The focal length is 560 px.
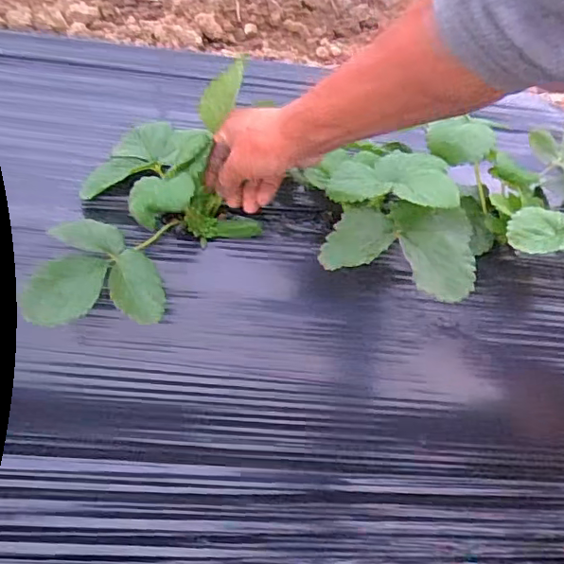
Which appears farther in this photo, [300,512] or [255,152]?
[300,512]

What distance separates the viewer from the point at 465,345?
57.9 centimetres

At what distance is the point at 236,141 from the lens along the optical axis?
483mm

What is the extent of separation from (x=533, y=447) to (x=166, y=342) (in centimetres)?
39.9

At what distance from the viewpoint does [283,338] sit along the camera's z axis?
0.562 meters

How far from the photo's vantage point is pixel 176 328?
21.59 inches

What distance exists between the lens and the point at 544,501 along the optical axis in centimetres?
61.5

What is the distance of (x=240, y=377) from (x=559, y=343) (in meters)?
0.332

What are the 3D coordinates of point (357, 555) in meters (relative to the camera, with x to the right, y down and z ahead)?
(0.077, 0.278, 0.572)

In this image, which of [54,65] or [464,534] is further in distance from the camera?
[54,65]

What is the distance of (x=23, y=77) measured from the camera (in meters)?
0.729

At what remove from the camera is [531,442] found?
59.4cm

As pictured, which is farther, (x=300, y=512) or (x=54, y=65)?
(x=54, y=65)

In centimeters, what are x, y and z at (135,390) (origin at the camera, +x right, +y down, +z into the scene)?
(-14.5, 10.7, 55.7)

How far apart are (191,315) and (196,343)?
28 mm

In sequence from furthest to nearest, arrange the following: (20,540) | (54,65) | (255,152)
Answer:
1. (54,65)
2. (20,540)
3. (255,152)

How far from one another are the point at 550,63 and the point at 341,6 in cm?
89.4

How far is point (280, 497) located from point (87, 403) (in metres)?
0.218

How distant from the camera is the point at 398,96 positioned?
14.66 inches

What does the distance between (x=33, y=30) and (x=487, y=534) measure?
917 millimetres

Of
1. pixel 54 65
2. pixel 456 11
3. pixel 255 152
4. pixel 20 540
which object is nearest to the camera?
pixel 456 11

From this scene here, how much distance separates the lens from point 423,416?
0.582m

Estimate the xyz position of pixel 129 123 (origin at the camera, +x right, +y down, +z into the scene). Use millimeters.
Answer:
(-187, -194, 689)
